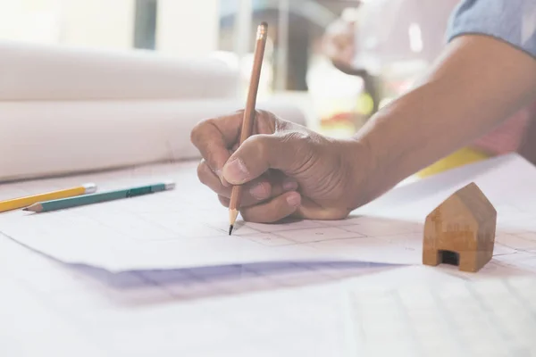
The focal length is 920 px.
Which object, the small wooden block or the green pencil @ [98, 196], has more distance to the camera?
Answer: the green pencil
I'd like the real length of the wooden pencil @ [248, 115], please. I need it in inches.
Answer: 7.1 inches
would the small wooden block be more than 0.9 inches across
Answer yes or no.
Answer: yes
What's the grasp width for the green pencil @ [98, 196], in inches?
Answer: 0.3 inches
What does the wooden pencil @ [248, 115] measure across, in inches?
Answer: 0.3 inches
